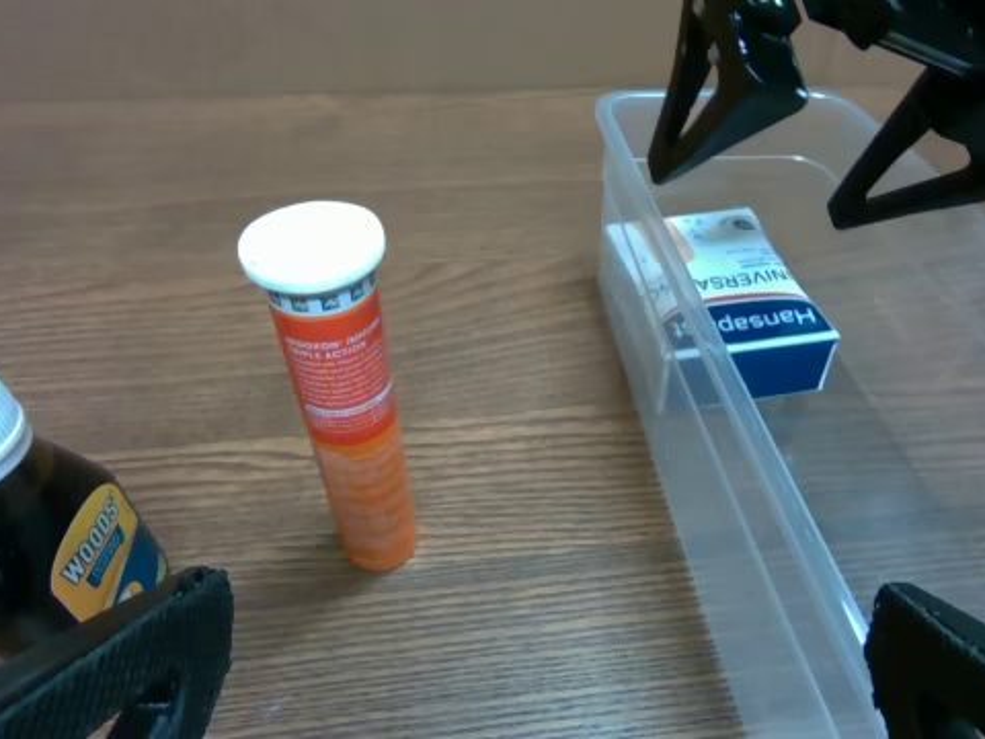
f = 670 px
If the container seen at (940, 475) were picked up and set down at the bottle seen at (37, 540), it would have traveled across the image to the left.
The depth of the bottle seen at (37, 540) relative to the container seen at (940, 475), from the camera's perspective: closer.
